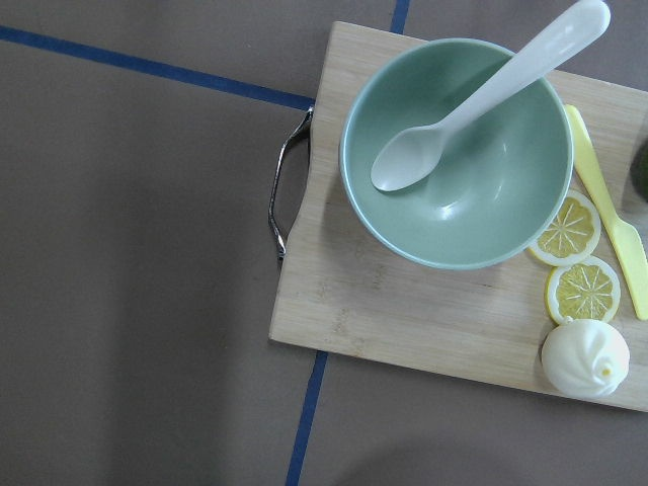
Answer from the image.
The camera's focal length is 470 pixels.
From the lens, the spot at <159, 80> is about 35 cm away.
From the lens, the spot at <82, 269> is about 35 cm away.
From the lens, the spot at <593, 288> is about 36 cm away.
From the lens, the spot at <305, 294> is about 35 cm away.
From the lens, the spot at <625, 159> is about 36 cm away.
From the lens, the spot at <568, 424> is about 37 cm away.
